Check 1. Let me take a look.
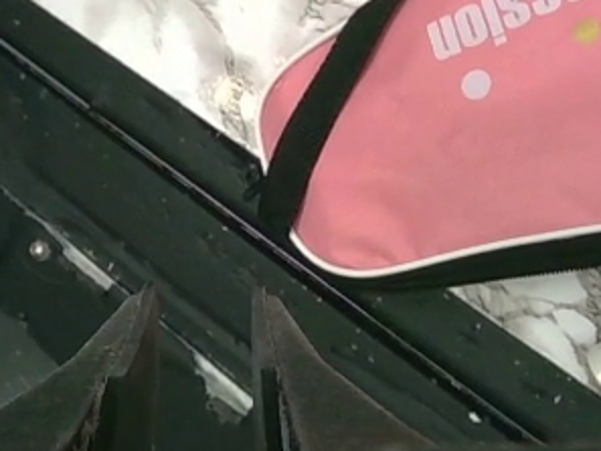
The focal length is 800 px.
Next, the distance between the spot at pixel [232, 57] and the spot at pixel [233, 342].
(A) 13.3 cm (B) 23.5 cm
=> (A)
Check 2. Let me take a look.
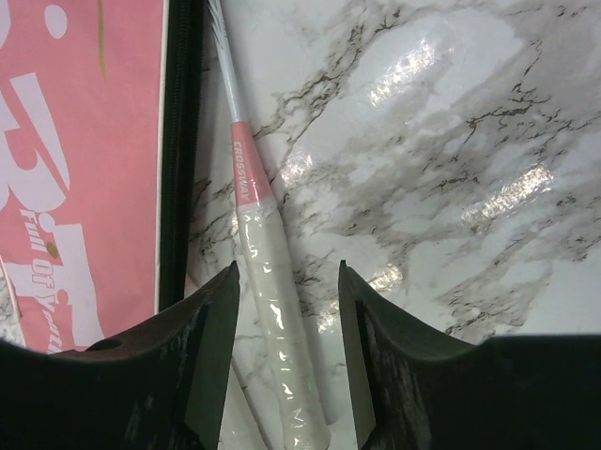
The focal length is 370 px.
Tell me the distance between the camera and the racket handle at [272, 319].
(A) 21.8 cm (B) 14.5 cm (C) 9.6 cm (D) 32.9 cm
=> (A)
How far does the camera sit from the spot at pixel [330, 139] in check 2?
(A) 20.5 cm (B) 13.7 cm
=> (A)
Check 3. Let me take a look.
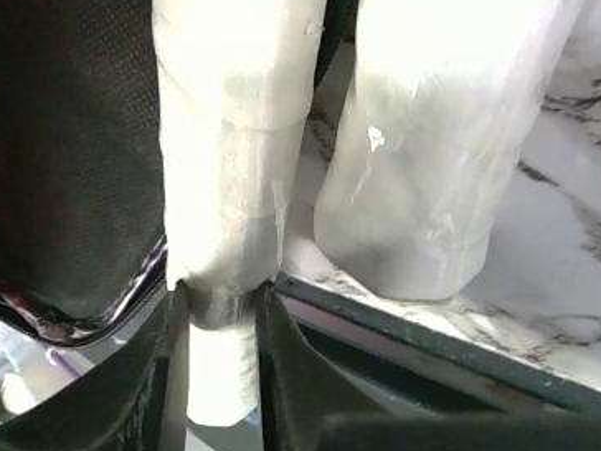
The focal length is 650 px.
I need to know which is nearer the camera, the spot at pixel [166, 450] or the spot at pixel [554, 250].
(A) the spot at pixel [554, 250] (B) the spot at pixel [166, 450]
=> (B)
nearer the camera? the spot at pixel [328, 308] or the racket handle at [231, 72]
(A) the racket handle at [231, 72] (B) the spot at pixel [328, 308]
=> (A)
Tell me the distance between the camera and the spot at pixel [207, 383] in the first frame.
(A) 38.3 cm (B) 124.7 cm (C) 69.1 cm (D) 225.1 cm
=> (A)
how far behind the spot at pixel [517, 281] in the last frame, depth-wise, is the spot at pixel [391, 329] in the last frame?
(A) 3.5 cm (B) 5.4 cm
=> (B)
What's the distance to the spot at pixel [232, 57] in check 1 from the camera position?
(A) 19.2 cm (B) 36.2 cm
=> (B)
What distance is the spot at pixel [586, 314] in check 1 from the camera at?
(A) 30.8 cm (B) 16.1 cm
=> (A)
